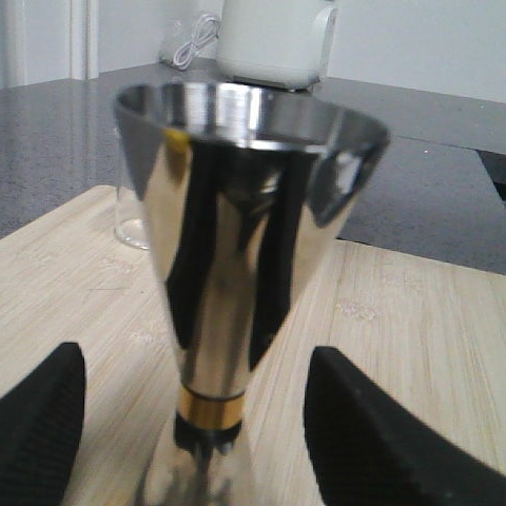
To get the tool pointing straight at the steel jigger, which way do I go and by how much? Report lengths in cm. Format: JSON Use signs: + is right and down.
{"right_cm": 0.7, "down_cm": -5.4}
